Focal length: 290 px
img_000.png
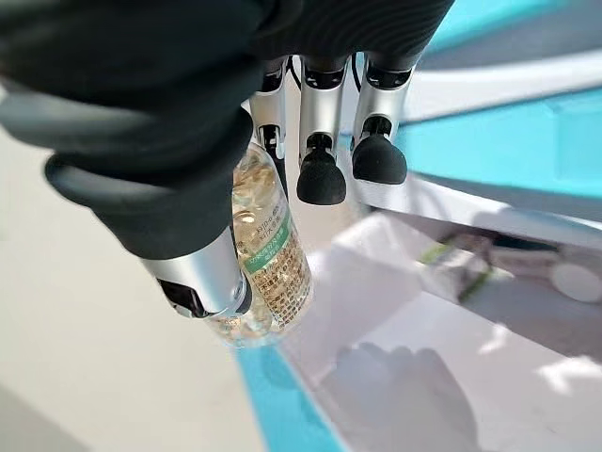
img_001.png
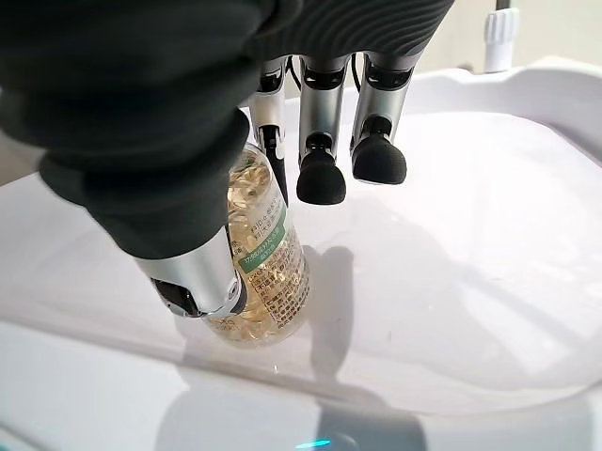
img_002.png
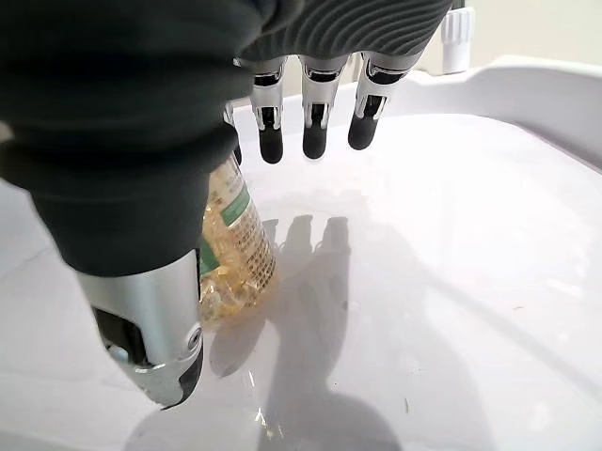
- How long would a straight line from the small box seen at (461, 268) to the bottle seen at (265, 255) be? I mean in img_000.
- Roughly 251 millimetres.
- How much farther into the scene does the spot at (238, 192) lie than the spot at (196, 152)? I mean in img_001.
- The spot at (238, 192) is farther by 45 millimetres.
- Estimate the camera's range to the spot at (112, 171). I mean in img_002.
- 44 millimetres.
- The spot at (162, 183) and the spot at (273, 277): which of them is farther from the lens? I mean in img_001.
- the spot at (273, 277)
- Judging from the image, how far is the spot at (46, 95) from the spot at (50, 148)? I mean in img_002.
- It's about 8 millimetres.
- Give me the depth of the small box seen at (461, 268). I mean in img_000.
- 281 millimetres from the camera.
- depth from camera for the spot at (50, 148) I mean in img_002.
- Approximately 43 millimetres.
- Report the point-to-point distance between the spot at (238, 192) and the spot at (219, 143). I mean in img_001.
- Approximately 44 millimetres.
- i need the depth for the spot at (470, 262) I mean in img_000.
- It's about 280 millimetres away.
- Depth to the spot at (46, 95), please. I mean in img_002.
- It's about 38 millimetres away.
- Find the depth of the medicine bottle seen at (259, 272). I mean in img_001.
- Maybe 97 millimetres.
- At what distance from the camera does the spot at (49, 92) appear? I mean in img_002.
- The camera is 38 millimetres from the spot at (49, 92).
